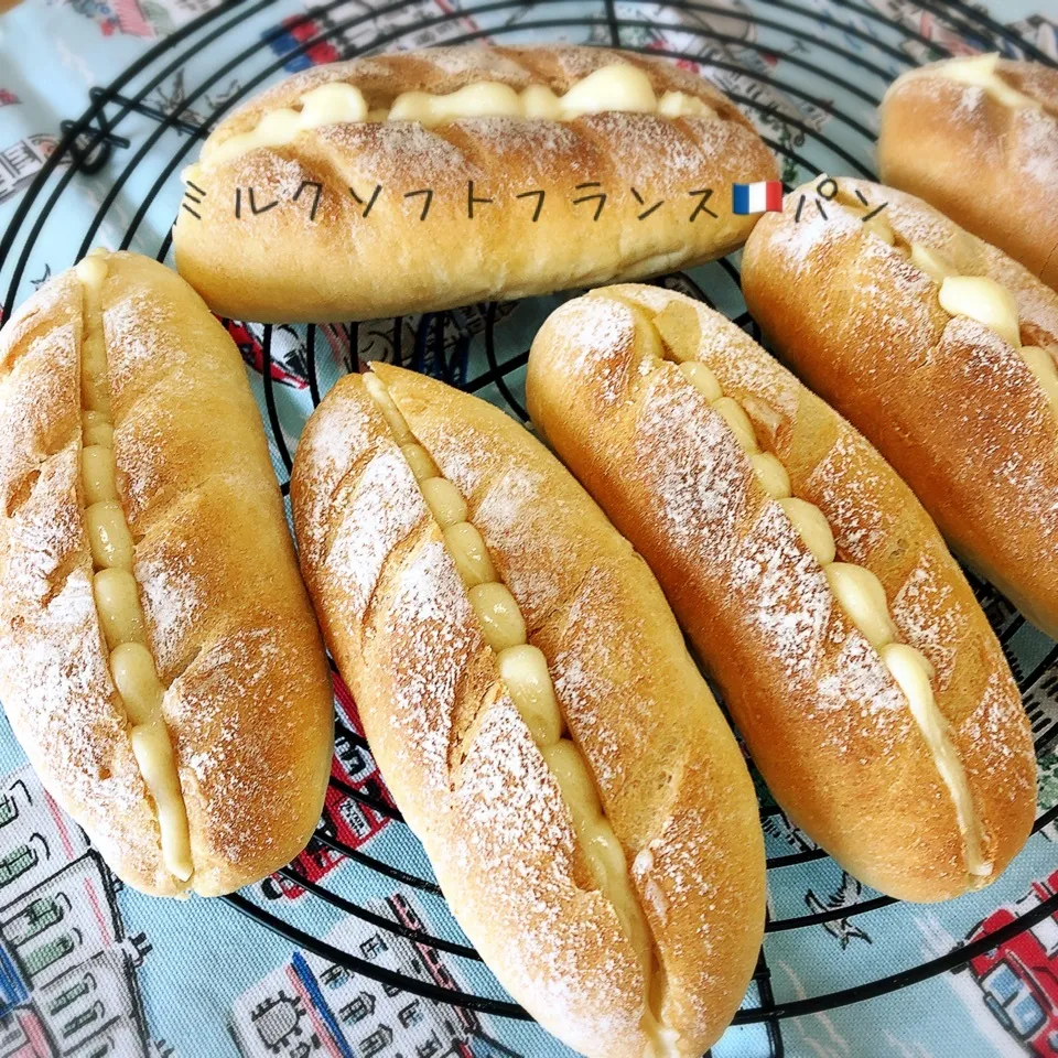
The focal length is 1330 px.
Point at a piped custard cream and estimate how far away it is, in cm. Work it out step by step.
Position in the image: (125, 585)
Opposite edges: (76, 268), (182, 881)
Apparent span = √((182 - 76)² + (881 - 268)²) = 622 px
Real span ≈ 12.8 cm
Depth = focal length · real span / apparent span = 1330 · 12.8 / 622 = 27.4 cm
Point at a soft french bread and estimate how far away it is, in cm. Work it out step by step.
Position in the image: (796, 585)
Opposite edges: (589, 294), (999, 872)
Apparent span = √((999 - 589)² + (872 - 294)²) = 709 px
Real span ≈ 15.0 cm
Depth = focal length · real span / apparent span = 1330 · 15.0 / 709 = 28.1 cm
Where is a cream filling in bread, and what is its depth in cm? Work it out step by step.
Position in the image: (533, 698)
Opposite edges: (368, 373), (677, 1050)
Apparent span = √((677 - 368)² + (1050 - 373)²) = 744 px
Real span ≈ 14.8 cm
Depth = focal length · real span / apparent span = 1330 · 14.8 / 744 = 26.5 cm
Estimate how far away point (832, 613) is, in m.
0.271
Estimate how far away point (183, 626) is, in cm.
27.2
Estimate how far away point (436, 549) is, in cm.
27.3
